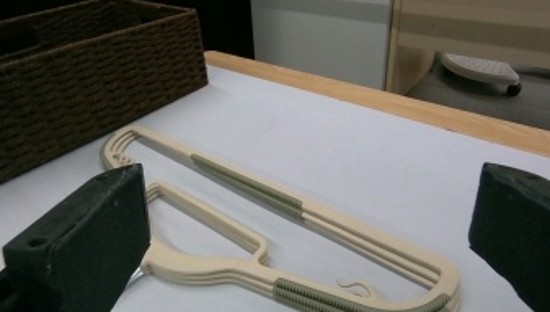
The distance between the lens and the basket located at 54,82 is 41.4 centimetres.
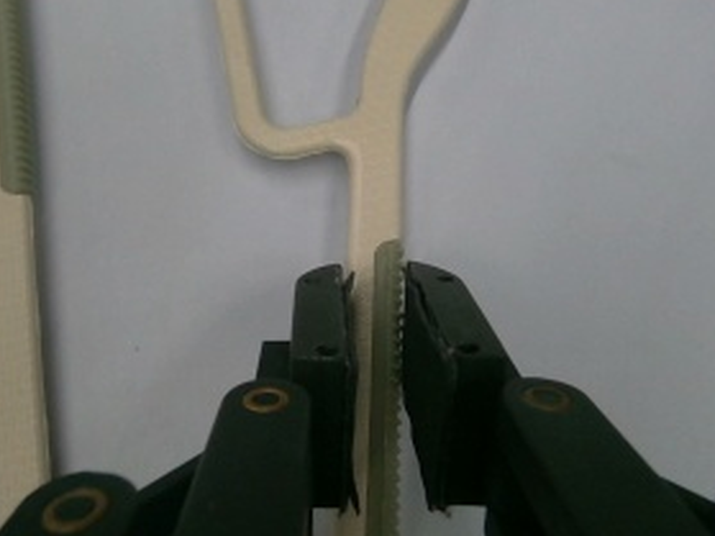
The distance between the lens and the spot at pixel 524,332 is 11.7 centimetres.
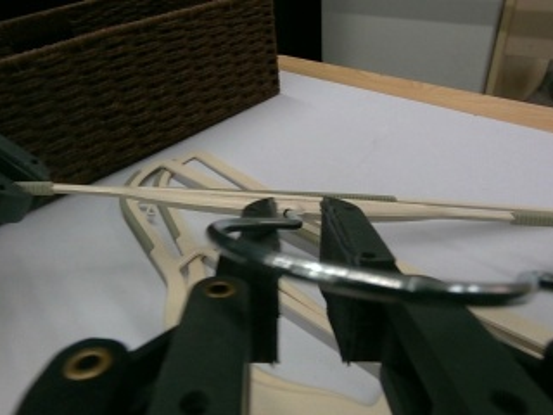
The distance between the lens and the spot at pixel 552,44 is 116.2 centimetres.
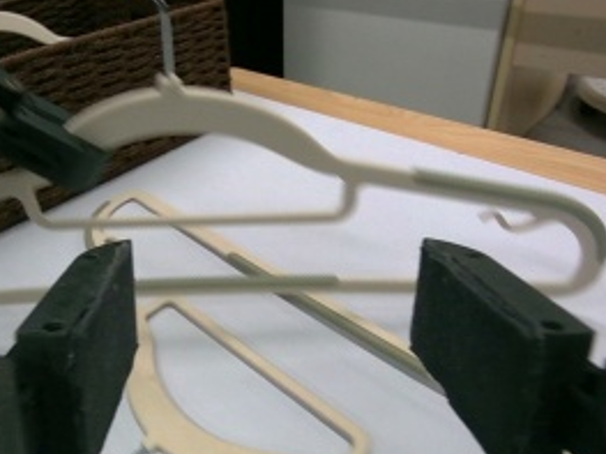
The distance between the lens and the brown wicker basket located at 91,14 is 60.6 centimetres.
